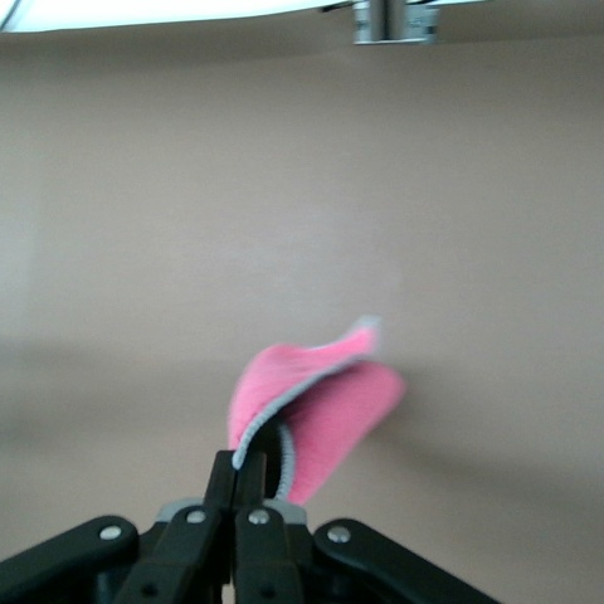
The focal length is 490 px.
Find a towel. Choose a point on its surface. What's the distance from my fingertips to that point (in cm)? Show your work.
Where the fingertips would meet: pixel (242, 481), depth ~ 16.4 cm
Towel: pixel (316, 410), depth ~ 19.6 cm
Forward = object depth - fingertip depth = 19.6 - 16.4 = 3.2 cm
Right of the fingertips ~ 2.7 cm
Down from the fingertips ~ -1.7 cm
Straight-line distance = sqrt(forward**2 + right**2 + down**2) = sqrt(3.2**2 + 2.7**2 + (-1.7)**2) = 4.5 cm
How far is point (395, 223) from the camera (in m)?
0.516
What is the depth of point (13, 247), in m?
0.633
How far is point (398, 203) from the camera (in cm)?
51.7
